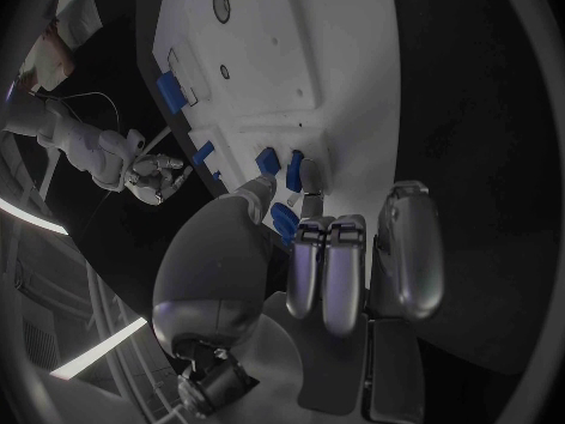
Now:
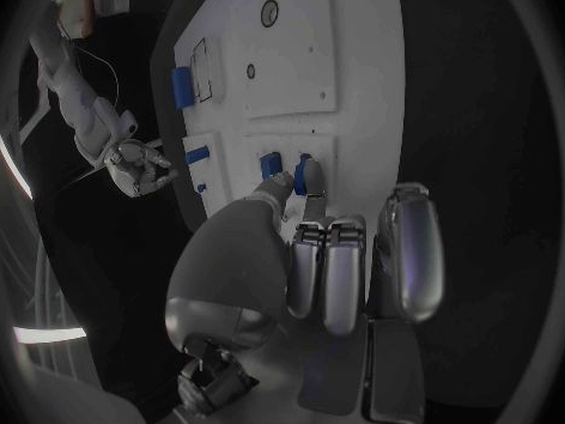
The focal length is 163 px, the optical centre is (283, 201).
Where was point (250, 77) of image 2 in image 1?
[226, 77]
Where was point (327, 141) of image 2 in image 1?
[316, 135]
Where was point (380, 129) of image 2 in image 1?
[372, 121]
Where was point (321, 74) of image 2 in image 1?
[293, 69]
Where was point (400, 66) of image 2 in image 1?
[392, 39]
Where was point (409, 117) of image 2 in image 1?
[409, 104]
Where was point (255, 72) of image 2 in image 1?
[228, 73]
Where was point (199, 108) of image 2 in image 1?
[193, 109]
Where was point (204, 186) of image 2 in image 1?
[218, 173]
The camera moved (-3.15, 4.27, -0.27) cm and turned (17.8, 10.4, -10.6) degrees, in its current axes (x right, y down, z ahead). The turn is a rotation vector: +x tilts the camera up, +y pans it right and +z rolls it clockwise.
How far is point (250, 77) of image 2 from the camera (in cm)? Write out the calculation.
In image 1: (226, 77)
Lens distortion: too large to triangulate
Estimated depth: about 15.0 cm
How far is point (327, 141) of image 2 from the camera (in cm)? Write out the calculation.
In image 1: (316, 135)
Lens distortion: too large to triangulate
Estimated depth: about 12.7 cm
